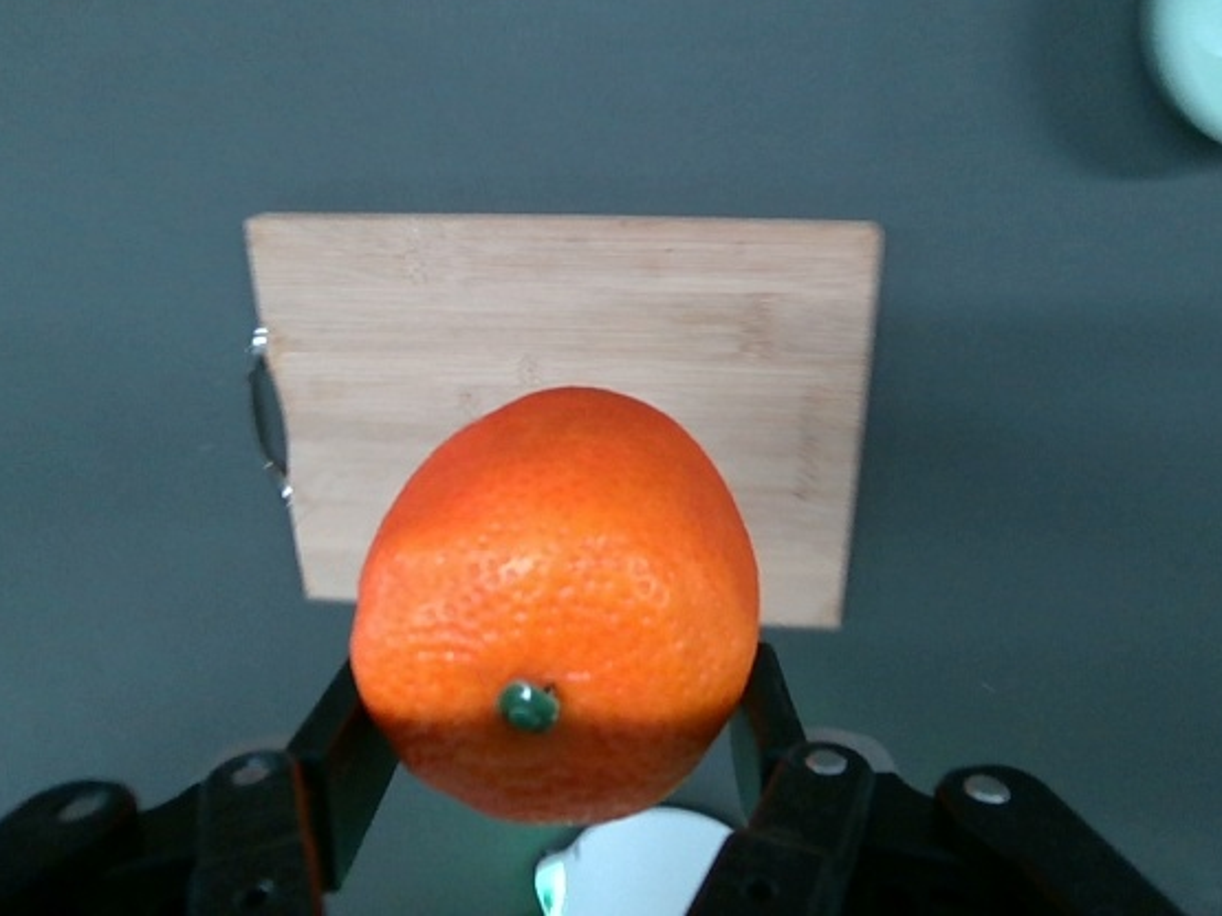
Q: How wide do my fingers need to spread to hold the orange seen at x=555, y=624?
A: Approx. 60 millimeters
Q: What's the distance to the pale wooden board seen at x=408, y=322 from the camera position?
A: Approx. 461 millimeters
